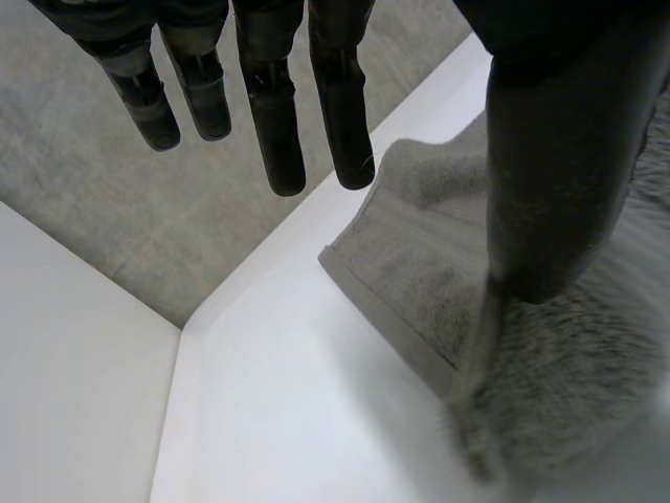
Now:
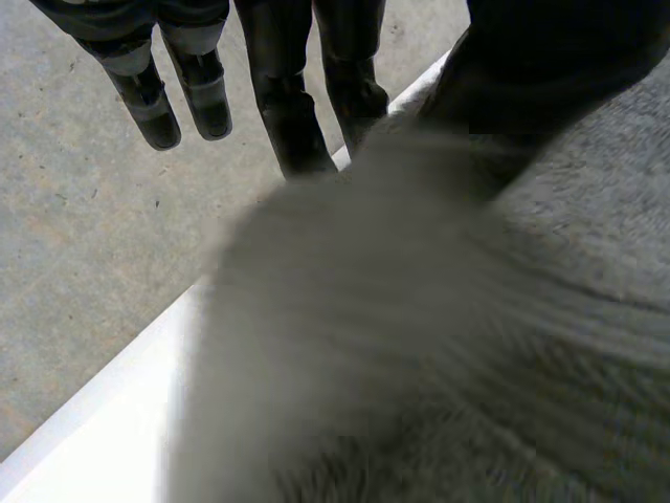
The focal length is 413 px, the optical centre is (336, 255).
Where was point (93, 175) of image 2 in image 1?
[239, 116]
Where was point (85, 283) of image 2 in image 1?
[237, 194]
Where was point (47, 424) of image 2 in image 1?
[222, 286]
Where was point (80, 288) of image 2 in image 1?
[234, 198]
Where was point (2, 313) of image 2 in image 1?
[190, 214]
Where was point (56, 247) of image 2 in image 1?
[218, 169]
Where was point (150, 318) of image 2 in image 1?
[279, 219]
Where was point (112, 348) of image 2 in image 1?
[256, 239]
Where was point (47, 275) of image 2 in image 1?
[214, 188]
